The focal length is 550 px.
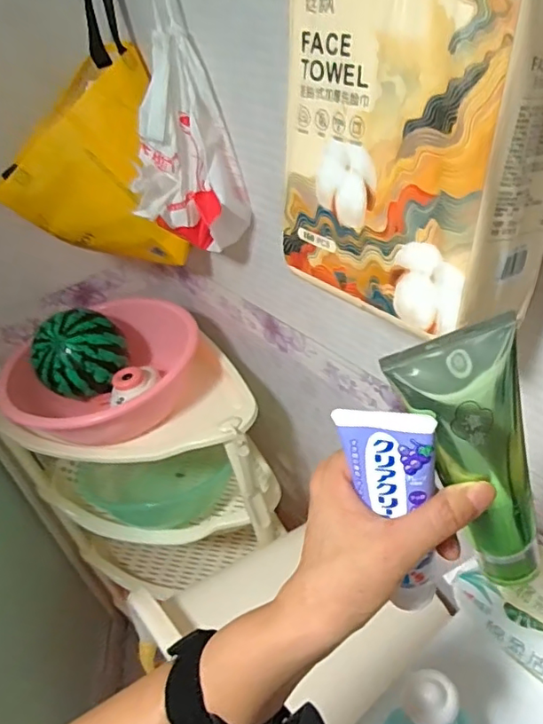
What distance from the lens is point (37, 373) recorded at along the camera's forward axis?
968 mm

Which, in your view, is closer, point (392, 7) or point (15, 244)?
point (392, 7)

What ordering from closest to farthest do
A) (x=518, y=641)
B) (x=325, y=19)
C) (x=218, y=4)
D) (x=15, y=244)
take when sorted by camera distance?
(x=325, y=19) < (x=518, y=641) < (x=218, y=4) < (x=15, y=244)

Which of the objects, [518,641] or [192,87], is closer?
[518,641]

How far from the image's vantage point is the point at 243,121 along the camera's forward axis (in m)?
0.755

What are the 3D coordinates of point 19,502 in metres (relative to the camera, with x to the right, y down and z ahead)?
(-0.483, 0.277, 1.160)

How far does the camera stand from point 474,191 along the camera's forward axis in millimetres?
339

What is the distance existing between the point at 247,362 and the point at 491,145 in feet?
2.579

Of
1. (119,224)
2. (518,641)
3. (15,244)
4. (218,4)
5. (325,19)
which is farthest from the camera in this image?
(15,244)

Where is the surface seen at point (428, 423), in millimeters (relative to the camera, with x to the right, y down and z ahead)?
(72, 28, 240)

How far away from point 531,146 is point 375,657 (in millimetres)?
548

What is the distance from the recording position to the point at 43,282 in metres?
1.049

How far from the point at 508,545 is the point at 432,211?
22.1cm

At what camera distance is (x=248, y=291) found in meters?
0.928

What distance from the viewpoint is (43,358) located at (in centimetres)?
96.0

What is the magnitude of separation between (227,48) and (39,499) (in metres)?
0.903

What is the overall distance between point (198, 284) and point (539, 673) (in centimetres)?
84.7

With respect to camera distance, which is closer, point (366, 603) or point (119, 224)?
point (366, 603)

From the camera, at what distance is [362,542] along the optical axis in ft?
0.852

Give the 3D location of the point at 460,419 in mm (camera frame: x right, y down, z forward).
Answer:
(87, 26, 242)

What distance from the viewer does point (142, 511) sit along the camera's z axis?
103.4cm

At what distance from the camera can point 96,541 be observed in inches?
49.13
